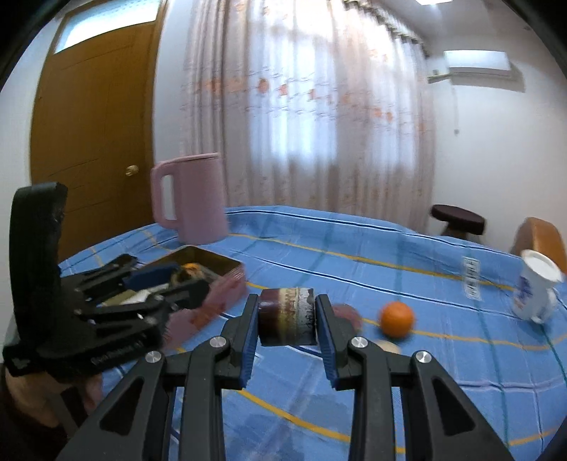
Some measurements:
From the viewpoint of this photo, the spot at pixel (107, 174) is seventy-nine centimetres away.
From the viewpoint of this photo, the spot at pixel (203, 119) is eighty-nine centimetres away.
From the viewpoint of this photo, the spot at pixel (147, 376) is five centimetres away.
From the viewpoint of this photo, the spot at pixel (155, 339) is nine centimetres away.
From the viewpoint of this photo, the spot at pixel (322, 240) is forty-six centimetres away.
